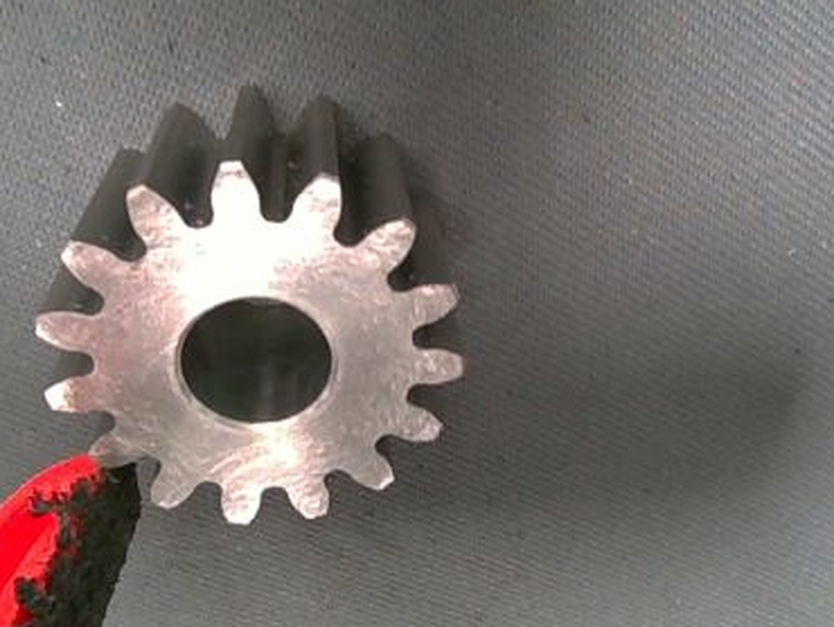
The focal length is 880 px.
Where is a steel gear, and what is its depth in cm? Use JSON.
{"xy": [249, 283], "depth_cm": 8.1}
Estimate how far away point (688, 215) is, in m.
0.112
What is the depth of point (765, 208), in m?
0.113
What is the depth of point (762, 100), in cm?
10.6
